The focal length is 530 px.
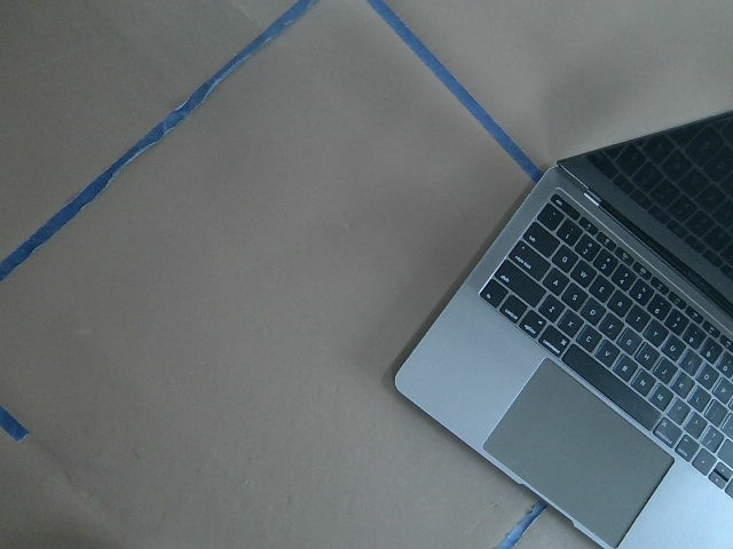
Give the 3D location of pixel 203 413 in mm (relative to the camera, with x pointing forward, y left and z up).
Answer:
(376, 116, -96)

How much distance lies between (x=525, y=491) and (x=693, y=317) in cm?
19.5

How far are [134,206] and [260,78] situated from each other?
0.13m

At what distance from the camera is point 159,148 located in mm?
379

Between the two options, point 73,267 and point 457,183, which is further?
point 457,183

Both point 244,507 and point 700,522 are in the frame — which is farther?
point 700,522

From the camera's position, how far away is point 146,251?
0.38 m

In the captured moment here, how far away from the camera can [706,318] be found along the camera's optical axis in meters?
0.43

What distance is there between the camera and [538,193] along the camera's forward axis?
0.41m

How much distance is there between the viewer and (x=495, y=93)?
41.6cm

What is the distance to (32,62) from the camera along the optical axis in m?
0.37

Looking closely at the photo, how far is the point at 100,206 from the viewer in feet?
1.22

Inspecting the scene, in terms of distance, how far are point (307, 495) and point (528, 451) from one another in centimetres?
16.9

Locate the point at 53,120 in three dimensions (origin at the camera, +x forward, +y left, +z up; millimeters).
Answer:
(369, 218, 109)

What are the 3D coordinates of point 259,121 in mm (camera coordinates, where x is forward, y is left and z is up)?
(389, 79, 114)

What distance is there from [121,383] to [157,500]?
0.279 feet

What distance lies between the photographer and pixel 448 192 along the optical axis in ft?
1.34

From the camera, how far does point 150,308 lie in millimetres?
374

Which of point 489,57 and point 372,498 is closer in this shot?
point 372,498

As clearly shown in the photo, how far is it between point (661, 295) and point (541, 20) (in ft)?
0.79

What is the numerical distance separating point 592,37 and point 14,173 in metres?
0.45
